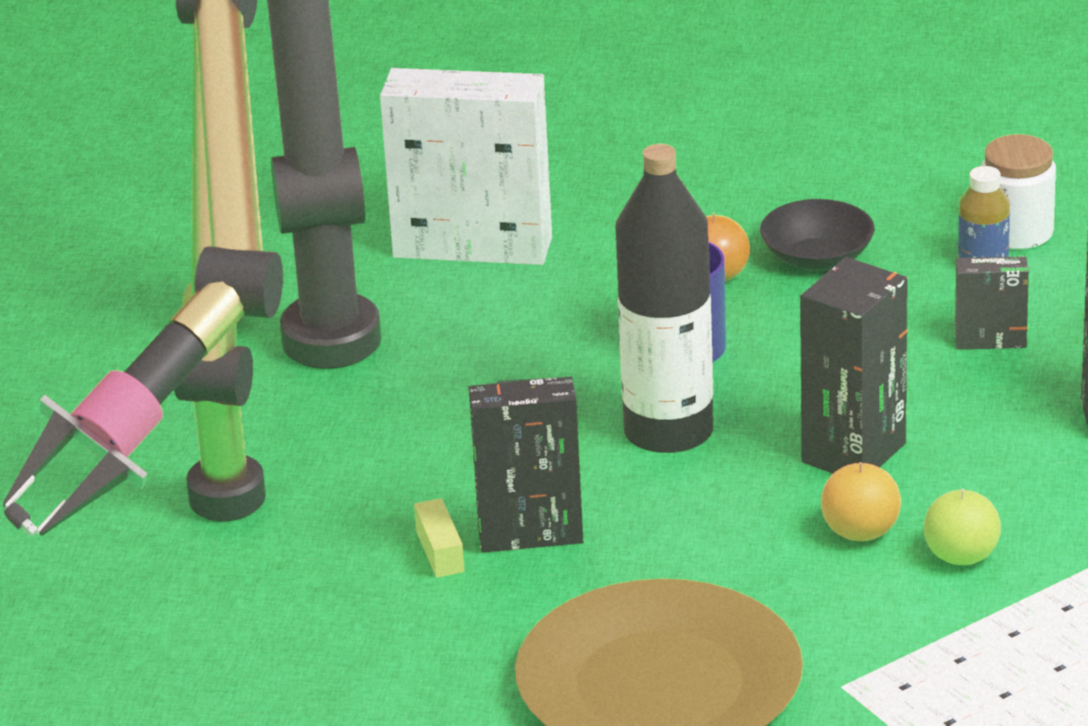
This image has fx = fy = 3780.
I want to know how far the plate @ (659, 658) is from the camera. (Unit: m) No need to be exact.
Around 3.4 m.
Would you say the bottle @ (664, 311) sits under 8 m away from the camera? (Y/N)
Y
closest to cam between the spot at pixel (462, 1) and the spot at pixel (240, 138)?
The spot at pixel (240, 138) is the nearer one.
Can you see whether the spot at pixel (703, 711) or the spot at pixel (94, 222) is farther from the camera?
It would be the spot at pixel (94, 222).
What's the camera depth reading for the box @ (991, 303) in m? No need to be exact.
3.7 m or so.
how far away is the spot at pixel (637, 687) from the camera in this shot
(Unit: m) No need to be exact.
Depth: 3.3 m.
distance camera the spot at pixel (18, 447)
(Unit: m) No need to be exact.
About 3.7 m.
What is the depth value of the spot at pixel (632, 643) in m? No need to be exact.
Around 3.4 m.
